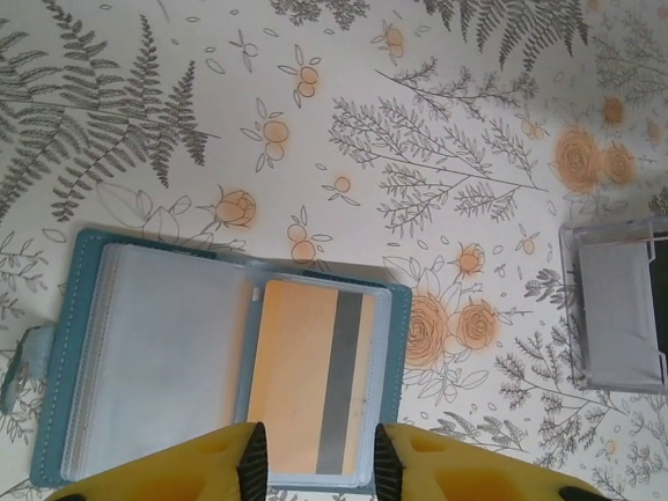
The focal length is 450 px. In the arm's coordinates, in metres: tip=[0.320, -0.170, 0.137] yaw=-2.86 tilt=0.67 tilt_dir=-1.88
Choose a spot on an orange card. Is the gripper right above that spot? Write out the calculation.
Orange card: at (316, 393)
Spot straight below the gripper: (217, 381)
Offset right in the picture ≈ 0.044 m
Offset up in the picture ≈ -0.009 m
Picture right, in the arm's axes = (cos(yaw), sin(yaw)) = (cos(-2.86), sin(-2.86)) = (-0.961, -0.278)
Picture up, in the arm's axes = (-sin(yaw), cos(yaw)) = (0.278, -0.961)
Move = offset right × picture right + offset up × picture up = 0.044 × (-0.961, -0.278) + (-0.009) × (0.278, -0.961) = (-0.045, -0.004) m
Target = tip + move = (0.320, -0.170) + (-0.045, -0.004) = (0.275, -0.174) m
Distance to move = √((-0.045)² + (-0.004)²) = 0.045 m
Lined up (within 0.02 m)? 0.045 ≥ 0.02, so no
